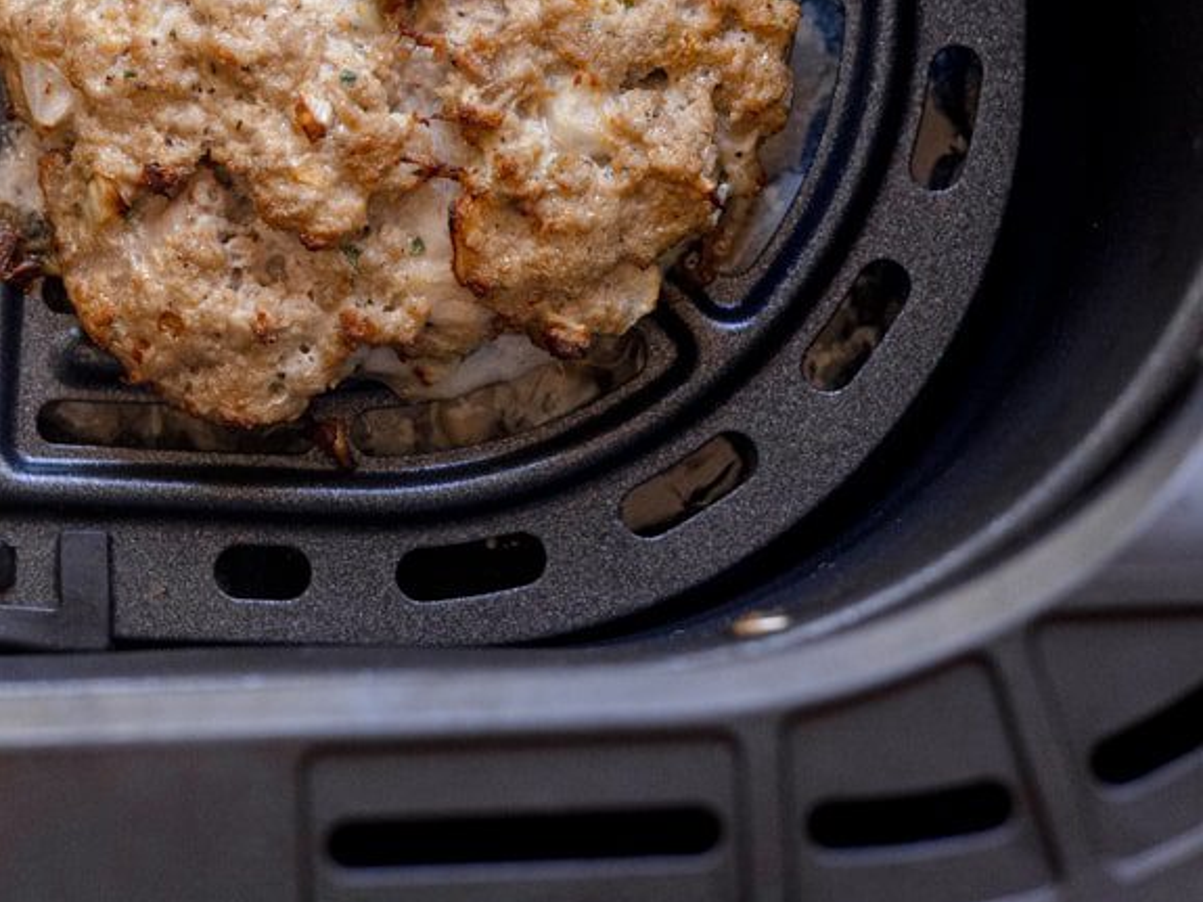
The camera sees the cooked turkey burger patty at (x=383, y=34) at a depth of 384 mm.
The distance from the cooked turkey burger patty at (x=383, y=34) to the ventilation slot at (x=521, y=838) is 85 mm.
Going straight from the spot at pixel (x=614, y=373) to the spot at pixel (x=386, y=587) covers 36 mm.
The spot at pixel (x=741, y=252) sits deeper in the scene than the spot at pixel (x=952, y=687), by 62 mm.
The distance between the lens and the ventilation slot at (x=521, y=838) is 355 mm.
